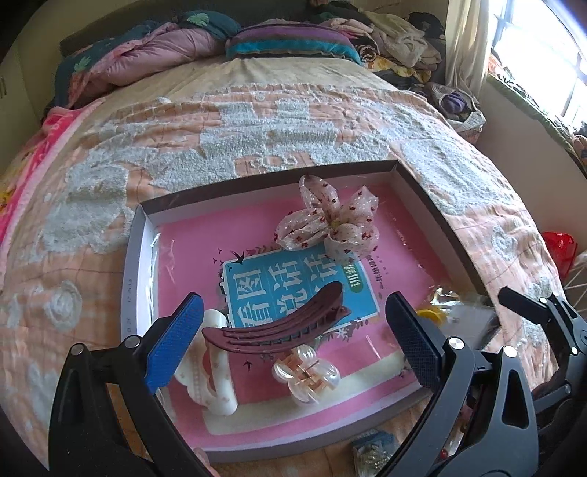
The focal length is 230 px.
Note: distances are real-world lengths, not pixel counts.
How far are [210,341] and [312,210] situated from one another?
5.32 inches

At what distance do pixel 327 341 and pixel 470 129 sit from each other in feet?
4.78

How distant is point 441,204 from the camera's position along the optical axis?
10.12 inches

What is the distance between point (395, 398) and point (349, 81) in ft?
2.43

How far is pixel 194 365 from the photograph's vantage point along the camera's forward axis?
0.397 feet

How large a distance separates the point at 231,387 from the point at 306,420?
0.06 m

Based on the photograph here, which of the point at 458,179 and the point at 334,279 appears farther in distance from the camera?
the point at 458,179

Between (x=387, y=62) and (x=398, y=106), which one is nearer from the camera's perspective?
(x=398, y=106)

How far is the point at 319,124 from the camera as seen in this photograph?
36.1 centimetres

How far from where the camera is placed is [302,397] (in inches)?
4.62

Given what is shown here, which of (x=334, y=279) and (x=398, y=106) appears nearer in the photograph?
(x=334, y=279)

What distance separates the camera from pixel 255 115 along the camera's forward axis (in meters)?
0.37

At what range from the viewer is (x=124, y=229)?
21.1cm

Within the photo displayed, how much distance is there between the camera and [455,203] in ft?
0.86

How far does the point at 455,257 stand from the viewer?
18.5cm

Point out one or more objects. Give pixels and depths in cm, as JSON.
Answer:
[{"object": "sheer floral bow", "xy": [330, 220], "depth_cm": 20.7}, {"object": "shallow cardboard tray", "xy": [141, 235], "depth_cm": 18.4}, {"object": "maroon banana clip", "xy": [275, 330], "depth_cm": 13.7}]

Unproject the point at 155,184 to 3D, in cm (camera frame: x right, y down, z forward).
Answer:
(-18.0, -6.5, 25.1)

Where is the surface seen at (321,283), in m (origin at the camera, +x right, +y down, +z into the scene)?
(0.024, 0.042, 0.187)
